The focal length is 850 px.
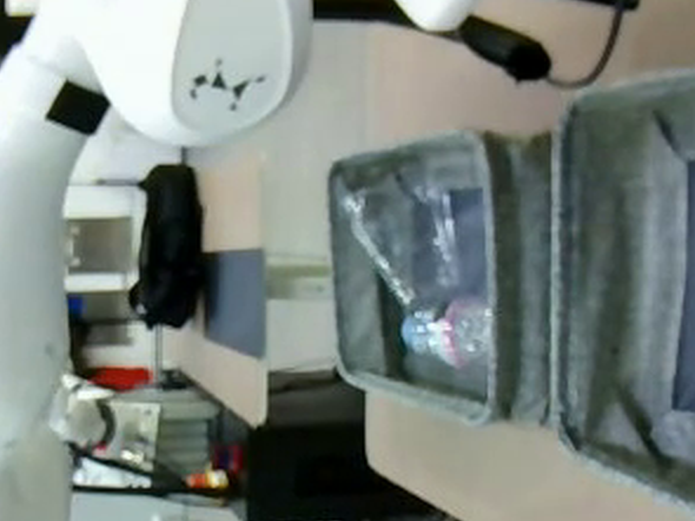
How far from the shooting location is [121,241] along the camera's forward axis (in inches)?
215.48

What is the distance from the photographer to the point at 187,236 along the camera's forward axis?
2.149 m

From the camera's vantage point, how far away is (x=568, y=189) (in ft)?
1.707

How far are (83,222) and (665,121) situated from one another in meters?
5.244

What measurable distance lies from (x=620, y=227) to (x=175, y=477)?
5.629 ft

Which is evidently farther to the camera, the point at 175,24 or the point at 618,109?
the point at 618,109

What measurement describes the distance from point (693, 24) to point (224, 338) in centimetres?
179.0

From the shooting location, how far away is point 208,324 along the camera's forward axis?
2313 mm

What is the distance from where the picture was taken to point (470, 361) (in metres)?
0.686

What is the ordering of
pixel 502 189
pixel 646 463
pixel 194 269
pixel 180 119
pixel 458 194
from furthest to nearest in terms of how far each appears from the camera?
1. pixel 194 269
2. pixel 458 194
3. pixel 502 189
4. pixel 646 463
5. pixel 180 119

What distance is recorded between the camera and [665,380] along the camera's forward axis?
0.521 m

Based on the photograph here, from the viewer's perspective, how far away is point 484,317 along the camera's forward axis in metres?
0.668

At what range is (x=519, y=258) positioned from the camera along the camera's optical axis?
61.4 cm

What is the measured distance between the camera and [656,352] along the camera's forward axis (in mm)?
530

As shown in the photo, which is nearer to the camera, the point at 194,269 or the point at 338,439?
the point at 338,439

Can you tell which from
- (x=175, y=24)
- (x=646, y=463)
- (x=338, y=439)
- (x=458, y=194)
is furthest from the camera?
(x=338, y=439)

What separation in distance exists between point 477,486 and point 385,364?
6.53 inches

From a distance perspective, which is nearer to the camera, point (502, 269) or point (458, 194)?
point (502, 269)

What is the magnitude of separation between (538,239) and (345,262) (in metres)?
0.285

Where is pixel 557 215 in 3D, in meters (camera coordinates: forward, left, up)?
(0.519, -0.128, 0.029)

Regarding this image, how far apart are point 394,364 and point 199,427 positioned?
1.613 m

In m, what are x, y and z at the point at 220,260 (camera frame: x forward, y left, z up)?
(2.186, 0.321, 0.002)

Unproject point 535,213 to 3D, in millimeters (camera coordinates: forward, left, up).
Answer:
(618, -136, 36)
